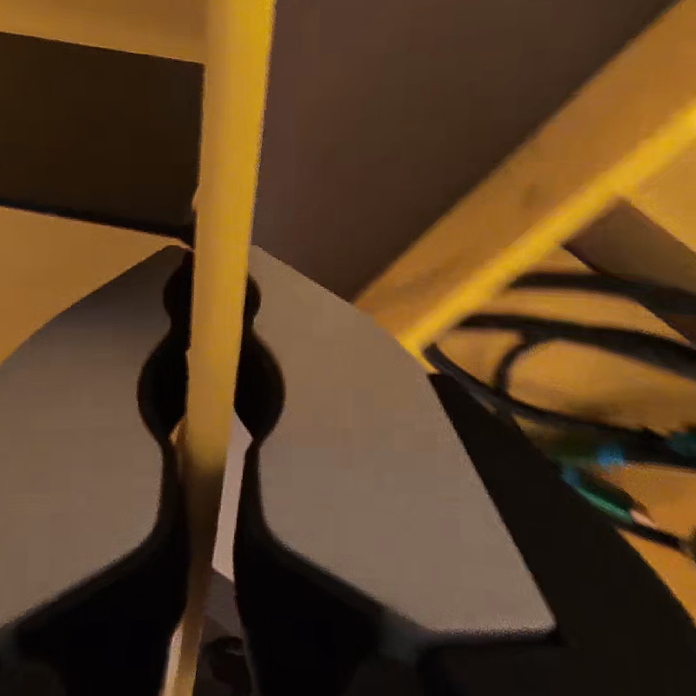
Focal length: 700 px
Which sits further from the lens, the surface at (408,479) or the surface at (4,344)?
surface at (4,344)

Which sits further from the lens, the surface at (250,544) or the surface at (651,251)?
surface at (651,251)

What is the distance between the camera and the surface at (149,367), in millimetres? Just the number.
94

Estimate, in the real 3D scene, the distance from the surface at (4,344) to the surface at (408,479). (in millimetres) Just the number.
161

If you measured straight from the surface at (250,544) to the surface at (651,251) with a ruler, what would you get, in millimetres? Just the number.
244

